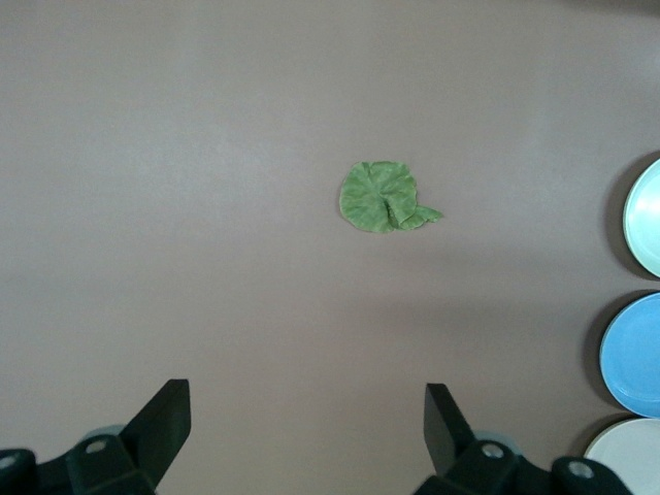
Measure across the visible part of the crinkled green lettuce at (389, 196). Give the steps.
True size ≈ 10.3 cm
Endpoints: (388, 160), (391, 230)
Apparent size = √((391 - 388)² + (230 - 160)²) = 70 px
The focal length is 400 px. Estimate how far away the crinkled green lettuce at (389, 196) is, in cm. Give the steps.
Depth = focal length × true size / apparent size = 400 × 10.3 / 70 = 58.9 cm
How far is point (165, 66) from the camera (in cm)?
57.5
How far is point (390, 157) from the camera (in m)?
0.588
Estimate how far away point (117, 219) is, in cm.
59.9
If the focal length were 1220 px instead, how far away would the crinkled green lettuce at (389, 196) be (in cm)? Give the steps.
Depth = focal length × true size / apparent size = 1220 × 10.3 / 70 = 179.5 cm
